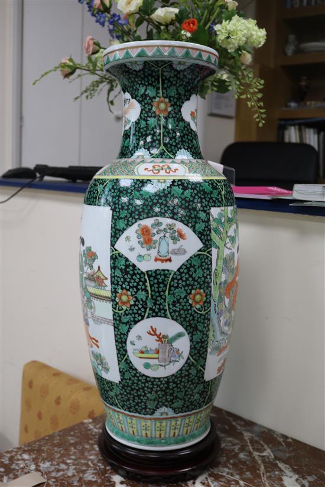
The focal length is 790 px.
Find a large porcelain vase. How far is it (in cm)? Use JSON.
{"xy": [159, 256], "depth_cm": 152.9}
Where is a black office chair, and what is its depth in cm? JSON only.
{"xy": [272, 163], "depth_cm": 365.8}
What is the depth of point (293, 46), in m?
4.971
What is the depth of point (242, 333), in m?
1.965
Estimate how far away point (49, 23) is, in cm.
348.6
